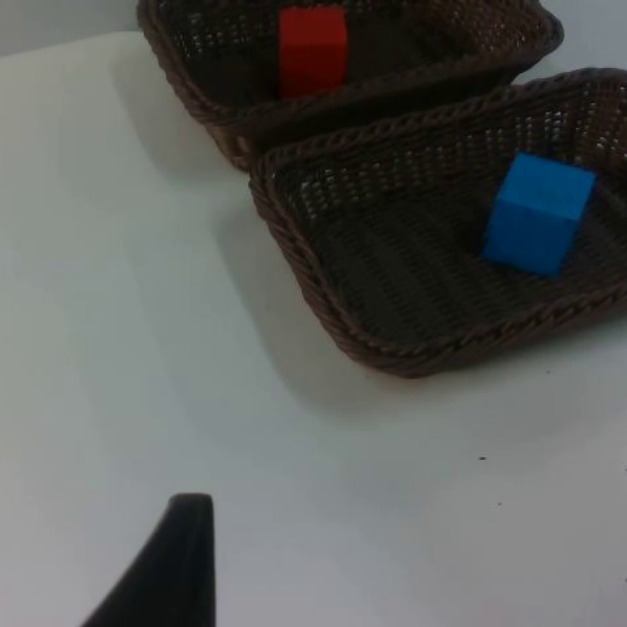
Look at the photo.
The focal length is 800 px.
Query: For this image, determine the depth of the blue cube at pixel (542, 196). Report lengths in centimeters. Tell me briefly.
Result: Along the camera's viewing axis, the blue cube at pixel (542, 196) is 48.7 centimeters out.
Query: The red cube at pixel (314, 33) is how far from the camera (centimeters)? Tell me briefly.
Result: The distance between the lens and the red cube at pixel (314, 33) is 60.0 centimeters.
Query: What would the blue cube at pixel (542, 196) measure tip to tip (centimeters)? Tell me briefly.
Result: The length of the blue cube at pixel (542, 196) is about 6.9 centimeters.
